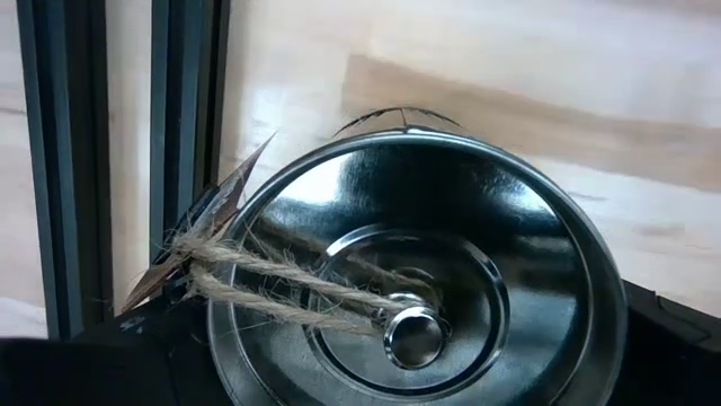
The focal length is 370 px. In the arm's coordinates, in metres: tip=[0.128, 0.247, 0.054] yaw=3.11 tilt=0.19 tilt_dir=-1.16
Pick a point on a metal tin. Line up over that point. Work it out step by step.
Metal tin: pixel (411, 271)
Going straight down, the gripper lands at: (397, 271)
Error right in the picture: about 0.003 m
Error up in the picture: about 0.011 m
Picture right, in the arm's axes = (cos(yaw), sin(yaw)) = (cos(3.11), sin(3.11)) = (-1.000, 0.032)
Picture up, in the arm's axes = (-sin(yaw), cos(yaw)) = (-0.032, -1.000)
Move = error right * picture right + error up * picture up = 0.003 * (-1.000, 0.032) + 0.011 * (-0.032, -1.000) = (-0.003, -0.011) m
Target = tip + move = (0.128, 0.247) + (-0.003, -0.011) = (0.125, 0.236) m
Distance to move = sqrt((-0.003)^2 + (-0.011)^2) = 0.011 m
Lined up before the move (within 0.02 m)? 0.011 < 0.02, so yes
